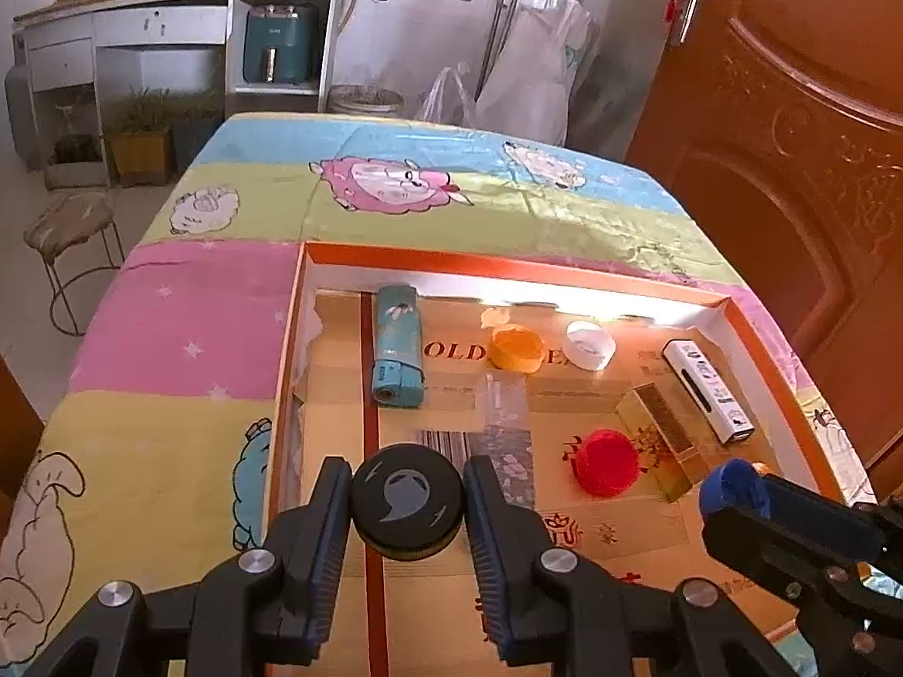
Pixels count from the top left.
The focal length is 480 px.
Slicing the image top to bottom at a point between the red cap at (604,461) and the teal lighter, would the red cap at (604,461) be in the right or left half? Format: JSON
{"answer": "right"}

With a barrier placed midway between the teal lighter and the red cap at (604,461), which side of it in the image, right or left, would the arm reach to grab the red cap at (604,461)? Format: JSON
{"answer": "right"}

